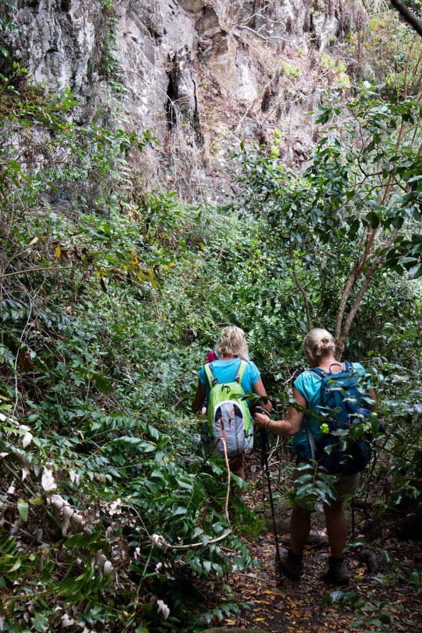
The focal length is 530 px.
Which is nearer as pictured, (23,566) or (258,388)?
(23,566)

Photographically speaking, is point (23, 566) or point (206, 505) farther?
point (206, 505)

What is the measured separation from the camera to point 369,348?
753 centimetres

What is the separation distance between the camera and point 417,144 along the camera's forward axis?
10461 millimetres

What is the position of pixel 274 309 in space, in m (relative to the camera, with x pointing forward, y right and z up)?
(7.78, 0.93, 0.10)

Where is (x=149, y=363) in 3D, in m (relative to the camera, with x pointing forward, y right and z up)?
(6.04, -0.69, -0.53)

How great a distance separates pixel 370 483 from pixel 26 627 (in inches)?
157

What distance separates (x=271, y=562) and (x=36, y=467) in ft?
8.57

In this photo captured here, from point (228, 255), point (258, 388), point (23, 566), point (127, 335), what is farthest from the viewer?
point (228, 255)

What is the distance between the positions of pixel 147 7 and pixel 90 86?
388cm

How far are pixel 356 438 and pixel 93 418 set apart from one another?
240cm

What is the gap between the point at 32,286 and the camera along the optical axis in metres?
5.13

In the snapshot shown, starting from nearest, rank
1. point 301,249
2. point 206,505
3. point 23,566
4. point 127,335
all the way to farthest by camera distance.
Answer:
point 23,566, point 206,505, point 127,335, point 301,249

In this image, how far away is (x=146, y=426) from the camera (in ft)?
12.6

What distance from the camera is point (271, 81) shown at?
15930 mm

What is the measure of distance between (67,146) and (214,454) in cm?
391

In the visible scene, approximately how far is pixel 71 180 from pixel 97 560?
703 centimetres

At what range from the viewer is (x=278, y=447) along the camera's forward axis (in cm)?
686

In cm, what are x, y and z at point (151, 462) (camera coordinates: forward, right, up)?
(378, -42, -103)

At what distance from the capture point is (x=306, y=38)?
17.6m

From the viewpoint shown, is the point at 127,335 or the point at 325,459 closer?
the point at 325,459

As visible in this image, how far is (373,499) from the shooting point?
5289mm

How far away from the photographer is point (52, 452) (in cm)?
366
